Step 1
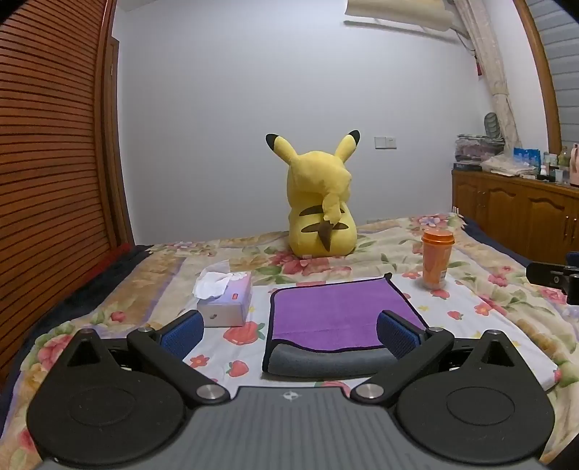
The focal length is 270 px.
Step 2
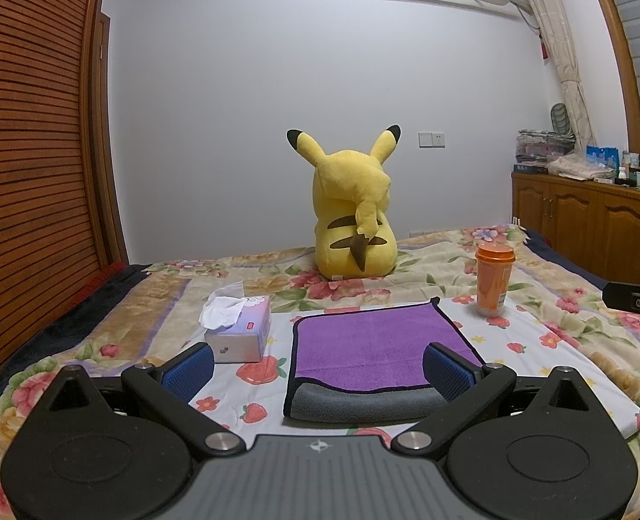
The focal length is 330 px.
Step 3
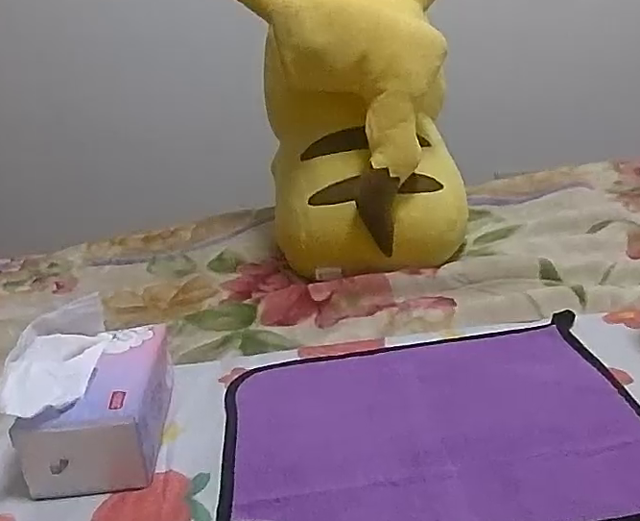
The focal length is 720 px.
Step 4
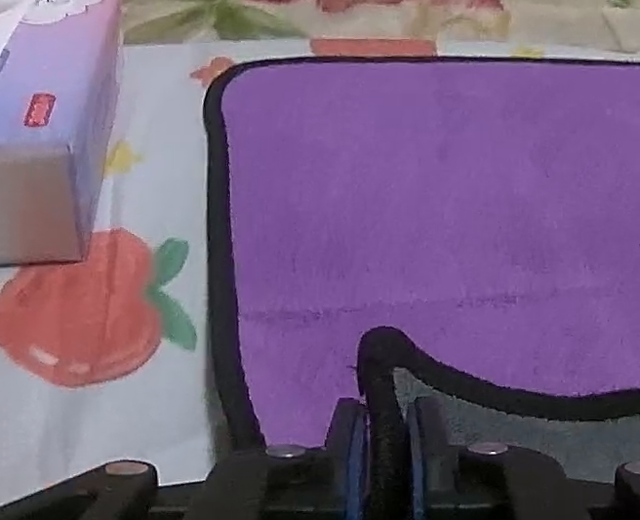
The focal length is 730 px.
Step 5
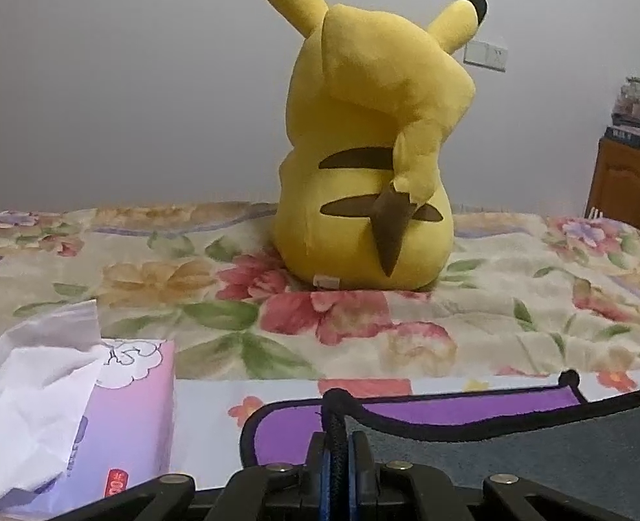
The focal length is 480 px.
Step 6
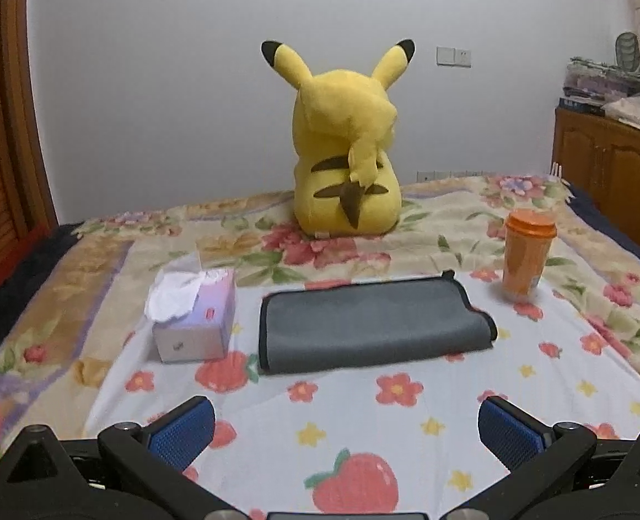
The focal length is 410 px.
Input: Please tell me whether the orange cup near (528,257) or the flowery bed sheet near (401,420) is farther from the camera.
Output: The orange cup is the more distant one.
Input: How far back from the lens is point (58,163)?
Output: Close to 1671 millimeters.
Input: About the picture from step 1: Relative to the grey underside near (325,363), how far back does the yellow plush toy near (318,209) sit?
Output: That's about 503 millimeters.
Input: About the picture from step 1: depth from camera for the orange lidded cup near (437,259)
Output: Depth: 552 millimeters.
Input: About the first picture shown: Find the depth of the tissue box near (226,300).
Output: About 497 millimeters from the camera.
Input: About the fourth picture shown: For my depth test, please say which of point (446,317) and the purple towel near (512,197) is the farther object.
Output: The purple towel near (512,197) is deeper.
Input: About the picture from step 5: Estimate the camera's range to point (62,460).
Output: Somewhere near 182 millimeters.
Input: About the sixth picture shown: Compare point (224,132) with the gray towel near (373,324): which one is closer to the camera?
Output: The gray towel near (373,324) sits closer.
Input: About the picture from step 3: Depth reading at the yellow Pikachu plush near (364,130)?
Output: 806 millimeters.
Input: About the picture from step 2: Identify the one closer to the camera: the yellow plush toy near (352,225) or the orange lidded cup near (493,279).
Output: The orange lidded cup, I think.
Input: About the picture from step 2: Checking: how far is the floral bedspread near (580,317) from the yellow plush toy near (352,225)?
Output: roughly 623 millimeters
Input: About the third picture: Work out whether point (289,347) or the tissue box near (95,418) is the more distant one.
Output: It's point (289,347).
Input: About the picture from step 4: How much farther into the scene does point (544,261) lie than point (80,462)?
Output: 74 millimeters behind.
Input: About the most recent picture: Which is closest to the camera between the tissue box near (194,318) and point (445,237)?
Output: The tissue box near (194,318) is in front.
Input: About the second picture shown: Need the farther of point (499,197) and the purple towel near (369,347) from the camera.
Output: Point (499,197) is further away.
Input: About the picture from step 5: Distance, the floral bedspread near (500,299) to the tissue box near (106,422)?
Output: ~516 millimeters
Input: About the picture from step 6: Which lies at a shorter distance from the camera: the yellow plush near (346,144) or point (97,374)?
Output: point (97,374)
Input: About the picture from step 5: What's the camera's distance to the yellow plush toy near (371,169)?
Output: It's roughly 557 millimeters from the lens.
